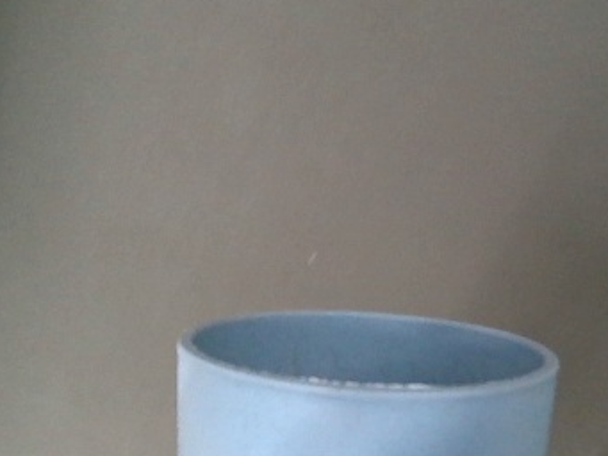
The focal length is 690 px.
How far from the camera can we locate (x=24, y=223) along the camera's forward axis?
2.229 feet

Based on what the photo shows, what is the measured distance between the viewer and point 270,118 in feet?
1.834

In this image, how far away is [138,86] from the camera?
57.4cm

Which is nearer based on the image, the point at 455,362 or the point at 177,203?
the point at 455,362

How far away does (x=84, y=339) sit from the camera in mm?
745

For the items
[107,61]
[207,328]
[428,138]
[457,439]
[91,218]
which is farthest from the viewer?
[91,218]

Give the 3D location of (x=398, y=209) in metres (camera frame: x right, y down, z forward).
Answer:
(0.079, -0.015, 0.572)

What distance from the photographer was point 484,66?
1.620 ft

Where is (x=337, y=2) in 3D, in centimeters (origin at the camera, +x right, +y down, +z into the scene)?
(2.5, -15.8, 49.8)

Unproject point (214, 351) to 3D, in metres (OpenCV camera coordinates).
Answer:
(-0.020, 0.029, 0.163)

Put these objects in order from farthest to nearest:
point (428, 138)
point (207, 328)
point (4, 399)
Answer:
point (4, 399), point (428, 138), point (207, 328)

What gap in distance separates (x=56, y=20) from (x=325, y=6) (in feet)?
0.693

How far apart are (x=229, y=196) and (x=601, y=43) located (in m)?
0.321

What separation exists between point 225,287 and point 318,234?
114mm

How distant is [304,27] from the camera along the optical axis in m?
0.514

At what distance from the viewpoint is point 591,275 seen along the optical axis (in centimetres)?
55.6

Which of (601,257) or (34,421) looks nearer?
(601,257)

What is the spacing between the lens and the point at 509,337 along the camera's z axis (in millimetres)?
174

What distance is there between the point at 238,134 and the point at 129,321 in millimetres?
252

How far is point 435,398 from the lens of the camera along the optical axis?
10.9cm

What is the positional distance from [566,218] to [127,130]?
0.366 meters

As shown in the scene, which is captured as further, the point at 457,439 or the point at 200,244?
the point at 200,244

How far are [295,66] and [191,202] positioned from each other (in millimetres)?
160
